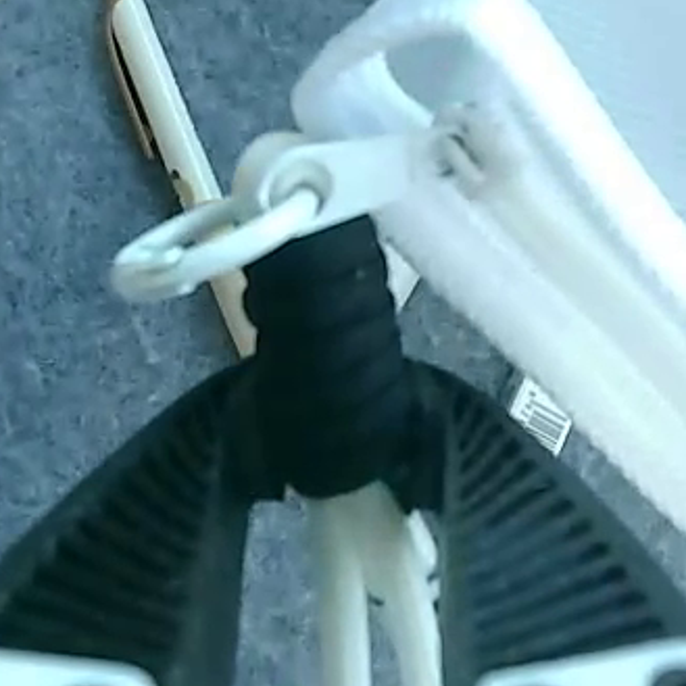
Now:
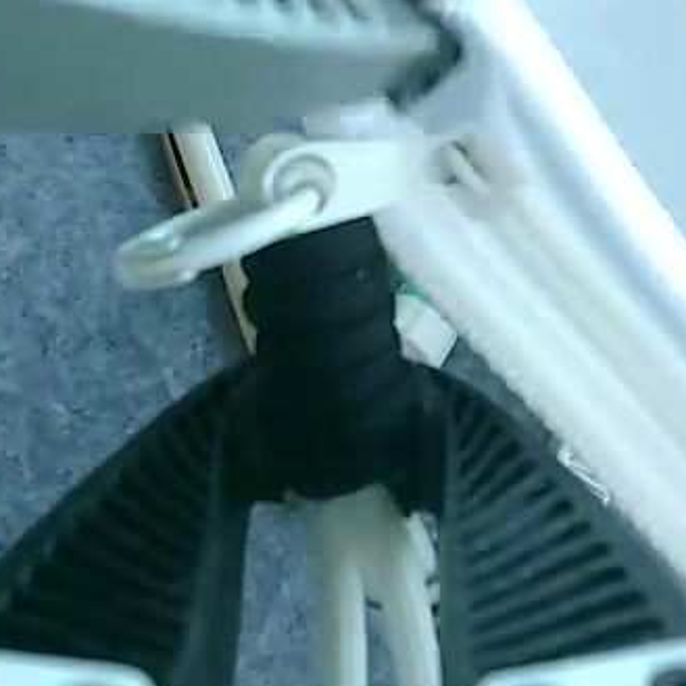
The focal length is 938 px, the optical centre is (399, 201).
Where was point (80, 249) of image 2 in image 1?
[41, 197]
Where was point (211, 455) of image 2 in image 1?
on the gripper
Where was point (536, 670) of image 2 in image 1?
on the gripper
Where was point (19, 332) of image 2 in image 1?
out of view
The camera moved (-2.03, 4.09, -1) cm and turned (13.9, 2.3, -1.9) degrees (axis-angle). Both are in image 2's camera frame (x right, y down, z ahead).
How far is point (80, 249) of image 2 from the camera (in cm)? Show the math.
Match in image 1: (41, 197)
Lens distortion: small
Without the rotation = (41, 197) rotated by (-13.9, -2.3, 1.9) degrees = (-17, 417)
Disparity in y = 417 - 249 = 168 px
Pixels from centre = 417 - 201 = 216 px
Depth = (focal length * move down - pixels from centre * move ahead) / disparity = (938 * 4.09 - 216 * (-1)) / 168 = (3836.42 - (-216)) / 168 = 4052.42 / 168 = 24.1 cm
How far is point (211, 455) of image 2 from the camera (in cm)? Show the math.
Match in image 1: it moves with the camera, so can't triangulate
Estimated depth ≈ 10.4 cm
